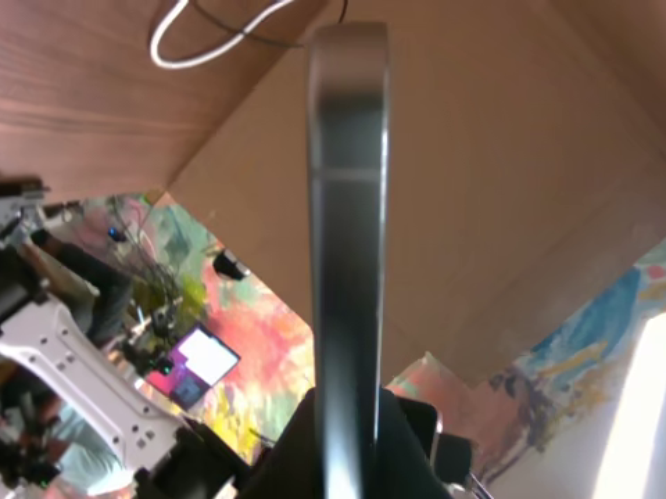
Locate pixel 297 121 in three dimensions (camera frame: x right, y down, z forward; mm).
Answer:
(-69, -255, 897)

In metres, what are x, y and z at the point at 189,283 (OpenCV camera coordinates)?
(-0.848, 0.202, 2.697)

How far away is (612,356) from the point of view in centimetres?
245.8

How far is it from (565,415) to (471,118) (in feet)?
7.70

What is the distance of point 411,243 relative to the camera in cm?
90.3

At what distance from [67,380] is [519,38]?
33.29 inches

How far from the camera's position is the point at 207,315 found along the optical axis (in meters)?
2.75

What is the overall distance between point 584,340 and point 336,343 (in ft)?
9.32

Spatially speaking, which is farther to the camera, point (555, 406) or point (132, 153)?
point (555, 406)

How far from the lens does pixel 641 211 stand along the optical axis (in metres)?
0.81

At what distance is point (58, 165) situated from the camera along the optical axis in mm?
601

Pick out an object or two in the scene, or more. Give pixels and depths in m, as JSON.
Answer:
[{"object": "cardboard wall", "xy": [532, 180], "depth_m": 0.833}, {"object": "phone", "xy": [348, 237], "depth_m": 0.055}]

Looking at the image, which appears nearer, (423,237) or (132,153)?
(132,153)

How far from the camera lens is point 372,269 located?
0.06 meters

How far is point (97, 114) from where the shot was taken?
578 mm

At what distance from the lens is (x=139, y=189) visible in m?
0.86

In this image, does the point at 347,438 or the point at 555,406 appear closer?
the point at 347,438

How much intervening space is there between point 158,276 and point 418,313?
6.289ft
